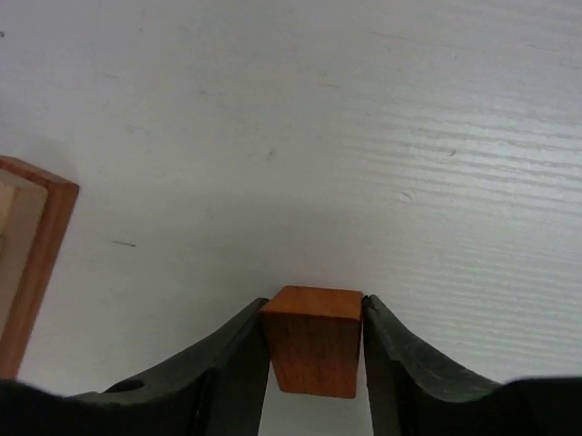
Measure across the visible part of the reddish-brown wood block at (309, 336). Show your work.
Actual size ≈ 3.8 cm
Edge pixels: (305, 394), (314, 287)
Size in the image = √((314 − 305)² + (394 − 287)²) = 107 px
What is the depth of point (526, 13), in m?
0.144
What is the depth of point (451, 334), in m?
0.156
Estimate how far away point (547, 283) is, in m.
0.152
